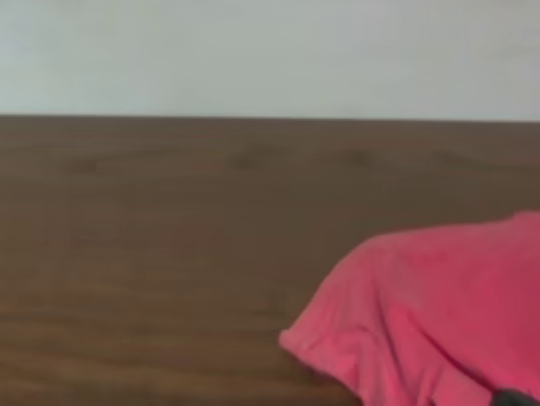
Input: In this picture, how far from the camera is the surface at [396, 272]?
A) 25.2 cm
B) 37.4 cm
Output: B)
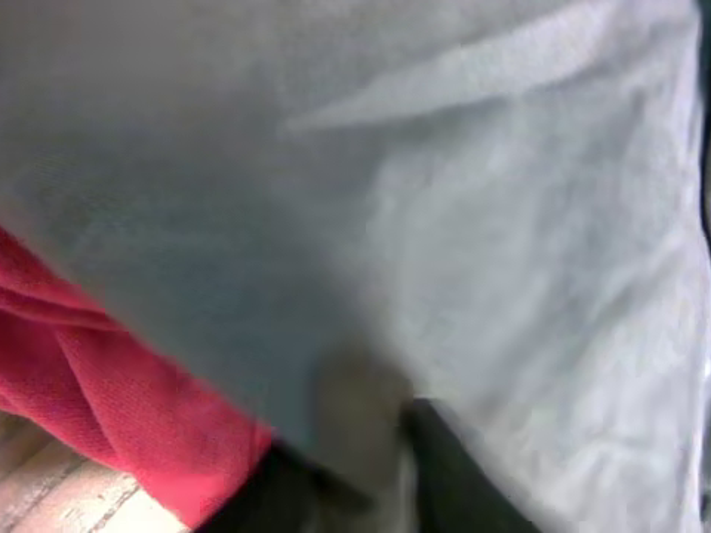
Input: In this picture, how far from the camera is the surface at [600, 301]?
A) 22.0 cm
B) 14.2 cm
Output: B)
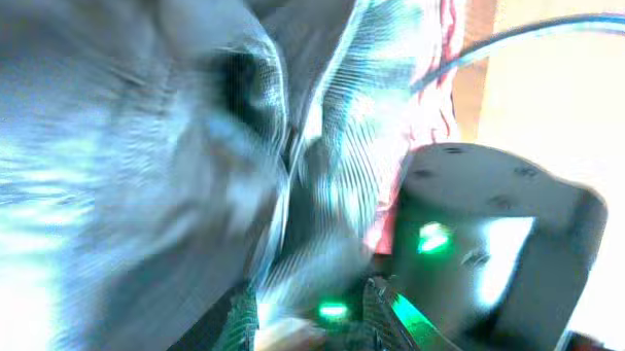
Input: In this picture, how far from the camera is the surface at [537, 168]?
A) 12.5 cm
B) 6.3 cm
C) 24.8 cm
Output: A)
